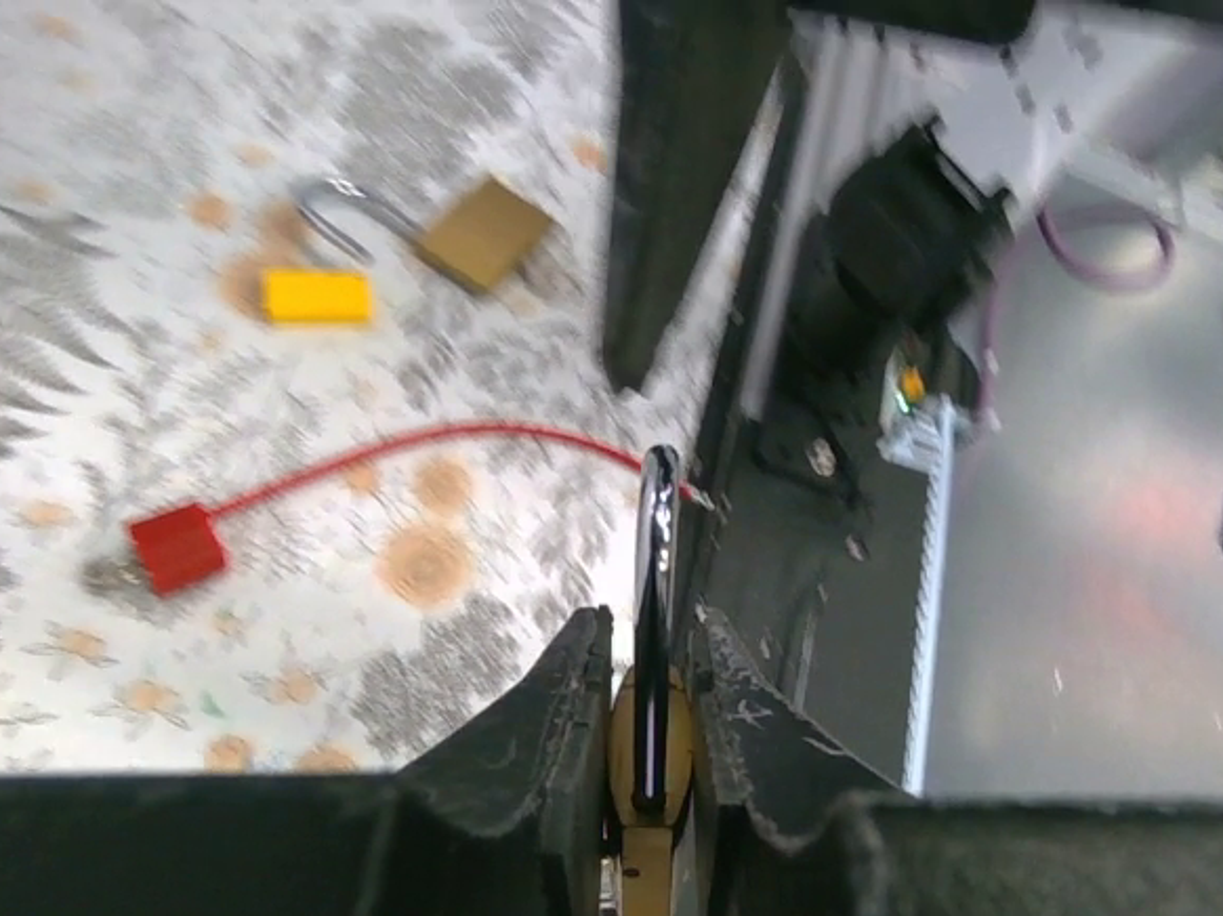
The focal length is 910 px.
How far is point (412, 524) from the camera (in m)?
0.429
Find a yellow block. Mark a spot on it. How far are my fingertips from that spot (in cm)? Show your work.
Where the fingertips would meet: at (648, 628), depth: about 14.9 cm
Yellow block: at (307, 295), depth: about 45.2 cm
Ahead = object depth - fingertip depth = 45.2 - 14.9 = 30.3 cm
Right of the fingertips: about -17.6 cm
Down from the fingertips: about -12.9 cm
Distance = sqrt(ahead^2 + right^2 + down^2) = sqrt(30.3^2 + (-17.6)^2 + (-12.9)^2) = 37.3 cm
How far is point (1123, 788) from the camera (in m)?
0.475
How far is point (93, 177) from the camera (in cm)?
46.0
